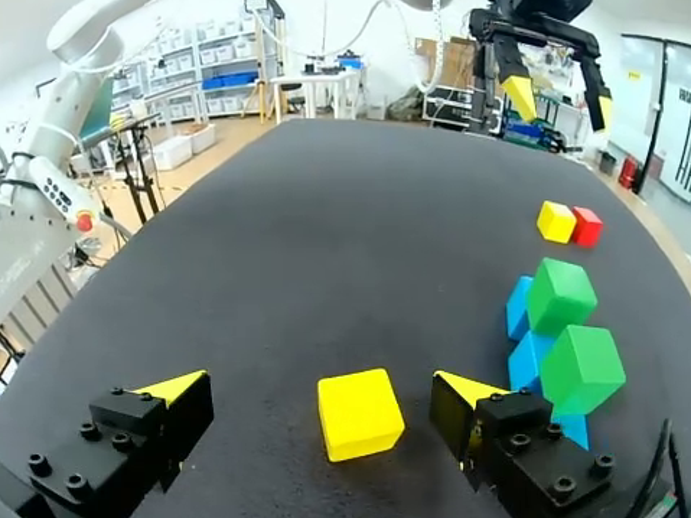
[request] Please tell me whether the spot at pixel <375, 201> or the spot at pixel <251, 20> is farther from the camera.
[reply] spot at pixel <251, 20>
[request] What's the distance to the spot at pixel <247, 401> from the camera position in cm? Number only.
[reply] 13.8
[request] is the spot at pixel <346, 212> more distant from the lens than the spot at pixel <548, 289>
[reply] yes
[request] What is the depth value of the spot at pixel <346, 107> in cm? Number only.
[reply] 290.0
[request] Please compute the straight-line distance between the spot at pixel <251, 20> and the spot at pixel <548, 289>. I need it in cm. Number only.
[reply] 461.0
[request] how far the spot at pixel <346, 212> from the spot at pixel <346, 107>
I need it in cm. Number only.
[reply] 303.2
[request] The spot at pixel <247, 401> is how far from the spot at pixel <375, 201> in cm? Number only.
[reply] 22.6
